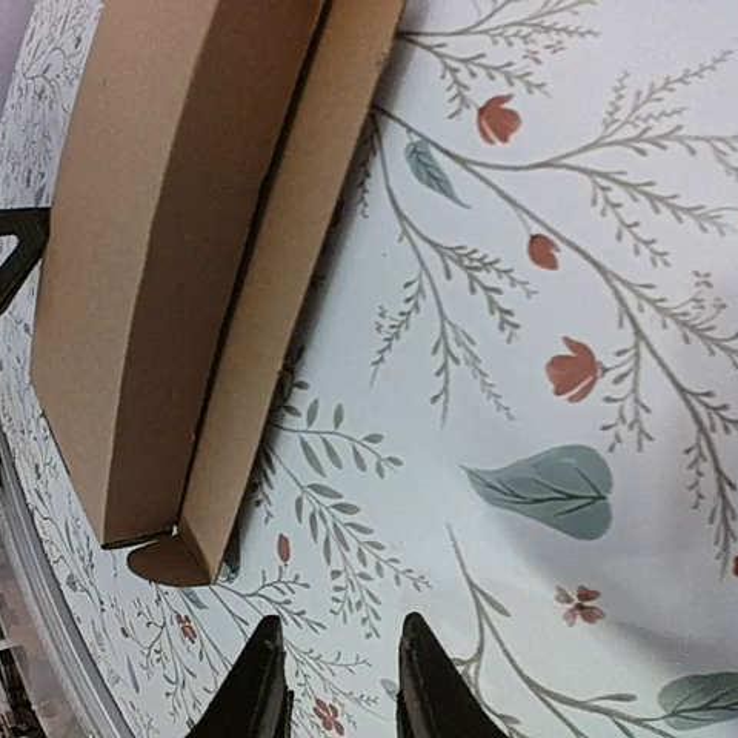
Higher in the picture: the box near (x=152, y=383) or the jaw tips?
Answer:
the box near (x=152, y=383)
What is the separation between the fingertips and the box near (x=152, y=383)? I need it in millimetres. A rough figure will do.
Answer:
95
